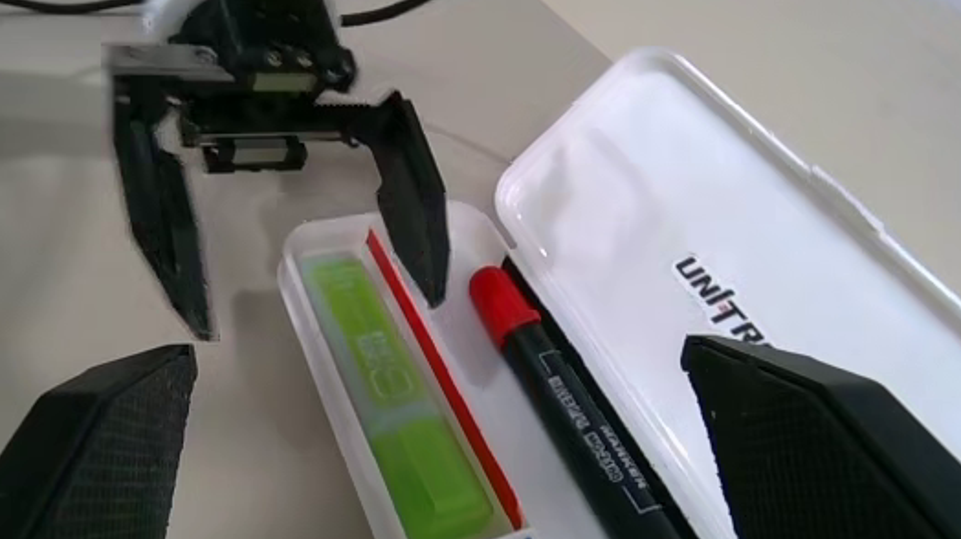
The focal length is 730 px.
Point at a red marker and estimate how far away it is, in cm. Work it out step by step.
Position in the image: (574, 428)
Edge pixels: (555, 443), (601, 415)
Apparent size = √((601 - 555)² + (443 - 415)²) = 54 px
Actual size ≈ 1.8 cm
Depth = focal length × actual size / apparent size = 730 × 1.8 / 54 = 24.3 cm
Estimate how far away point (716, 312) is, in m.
0.231
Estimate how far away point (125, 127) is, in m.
0.201
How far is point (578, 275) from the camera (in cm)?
26.8
